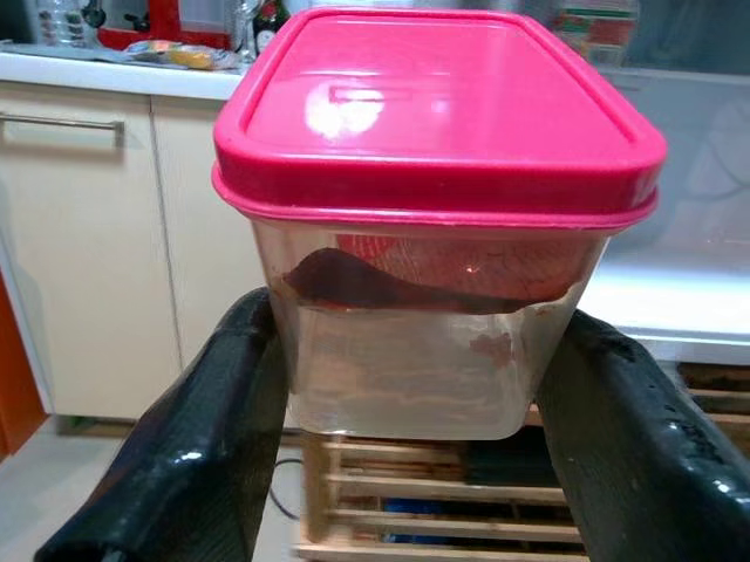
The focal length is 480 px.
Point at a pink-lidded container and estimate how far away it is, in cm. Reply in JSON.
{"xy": [436, 170], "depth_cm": 5.6}
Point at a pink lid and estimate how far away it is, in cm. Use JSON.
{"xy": [373, 116], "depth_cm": 6.7}
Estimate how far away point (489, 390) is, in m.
0.09
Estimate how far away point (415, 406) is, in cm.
9.7
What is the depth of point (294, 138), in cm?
6.0
